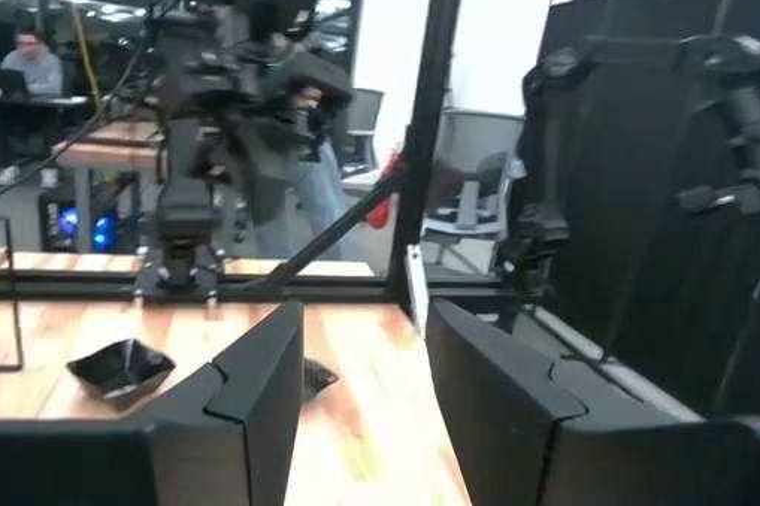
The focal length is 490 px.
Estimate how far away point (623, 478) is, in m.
0.047
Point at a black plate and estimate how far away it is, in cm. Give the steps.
Position in the image: (120, 373)
Endpoints: (87, 392), (153, 349)
Size in the image = sqrt((153 - 87)^2 + (392 - 349)^2) = 79 px
True size ≈ 8.2 cm
Distance from the camera = focal length * true size / size in the image = 490 * 8.2 / 79 = 50.9 cm
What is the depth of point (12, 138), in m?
3.785
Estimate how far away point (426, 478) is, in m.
0.459
